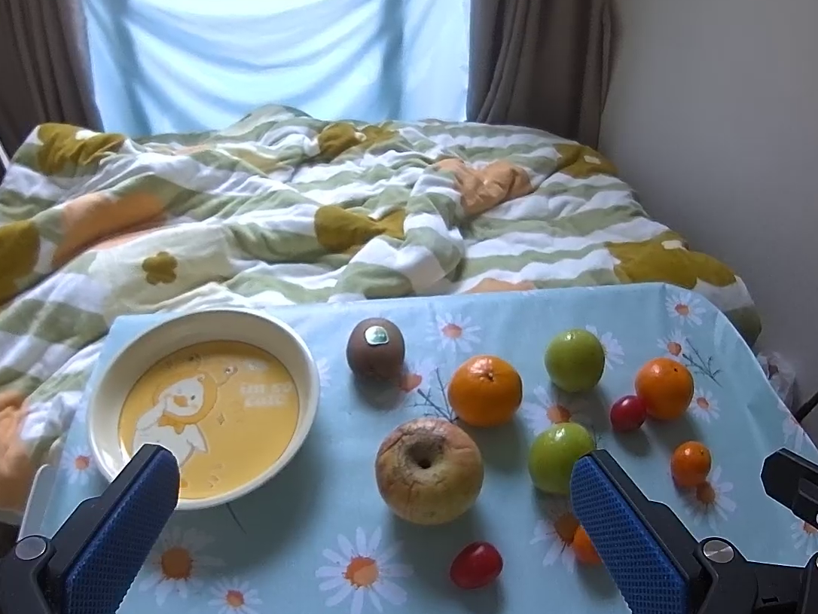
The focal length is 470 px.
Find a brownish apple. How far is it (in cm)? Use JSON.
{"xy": [428, 466], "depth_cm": 28.9}
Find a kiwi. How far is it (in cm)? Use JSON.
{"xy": [378, 343], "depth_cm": 38.8}
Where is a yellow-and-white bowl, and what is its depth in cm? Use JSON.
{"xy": [257, 330], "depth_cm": 41.5}
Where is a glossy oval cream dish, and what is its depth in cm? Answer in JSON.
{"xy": [219, 388], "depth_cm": 38.6}
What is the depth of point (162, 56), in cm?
128.4
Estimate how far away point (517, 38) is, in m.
1.216
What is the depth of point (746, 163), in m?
0.729
